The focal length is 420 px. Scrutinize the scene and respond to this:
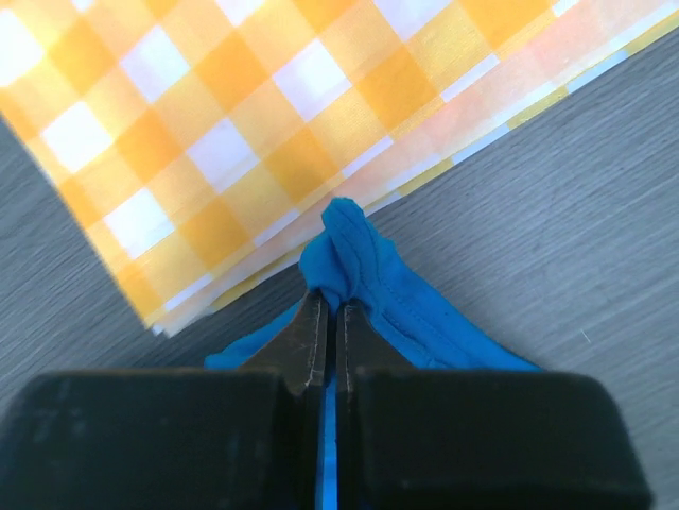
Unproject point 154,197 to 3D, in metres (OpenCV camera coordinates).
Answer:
(-0.089, -0.027, 0.197)

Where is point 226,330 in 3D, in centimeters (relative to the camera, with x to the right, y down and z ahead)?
(-5.8, 3.9, 21.1)

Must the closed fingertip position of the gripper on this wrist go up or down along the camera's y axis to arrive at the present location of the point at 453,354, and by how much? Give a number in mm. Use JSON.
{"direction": "down", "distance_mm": 27}

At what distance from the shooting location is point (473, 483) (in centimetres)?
2.9

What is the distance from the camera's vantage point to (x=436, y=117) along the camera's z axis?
176 mm

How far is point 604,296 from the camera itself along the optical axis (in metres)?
0.185

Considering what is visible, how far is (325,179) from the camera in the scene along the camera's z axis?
18.6 cm

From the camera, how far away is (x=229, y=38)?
182 millimetres

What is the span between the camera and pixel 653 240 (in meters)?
0.178

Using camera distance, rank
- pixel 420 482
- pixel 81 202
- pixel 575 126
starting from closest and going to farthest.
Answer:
pixel 420 482 → pixel 575 126 → pixel 81 202

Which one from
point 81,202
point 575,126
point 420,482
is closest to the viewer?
point 420,482

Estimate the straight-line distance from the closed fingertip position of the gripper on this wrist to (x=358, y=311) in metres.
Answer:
0.030

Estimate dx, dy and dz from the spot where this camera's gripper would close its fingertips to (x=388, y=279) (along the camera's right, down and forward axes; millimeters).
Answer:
(23, -7, 26)

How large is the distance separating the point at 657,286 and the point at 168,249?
224mm

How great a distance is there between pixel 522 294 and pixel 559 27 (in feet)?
0.367

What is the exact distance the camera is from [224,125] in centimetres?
18.8

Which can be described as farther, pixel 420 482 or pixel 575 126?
pixel 575 126

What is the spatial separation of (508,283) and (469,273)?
0.71 inches

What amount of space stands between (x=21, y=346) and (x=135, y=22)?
0.183m

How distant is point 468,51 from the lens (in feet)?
0.556

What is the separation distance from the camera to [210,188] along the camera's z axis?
0.193m

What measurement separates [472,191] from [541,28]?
0.227 ft

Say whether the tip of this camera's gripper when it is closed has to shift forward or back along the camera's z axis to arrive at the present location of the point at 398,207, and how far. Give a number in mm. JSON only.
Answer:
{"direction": "forward", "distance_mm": 39}

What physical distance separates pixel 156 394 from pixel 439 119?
168 millimetres

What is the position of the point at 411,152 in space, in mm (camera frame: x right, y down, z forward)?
(30, -44, 181)

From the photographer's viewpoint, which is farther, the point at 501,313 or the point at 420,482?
the point at 501,313
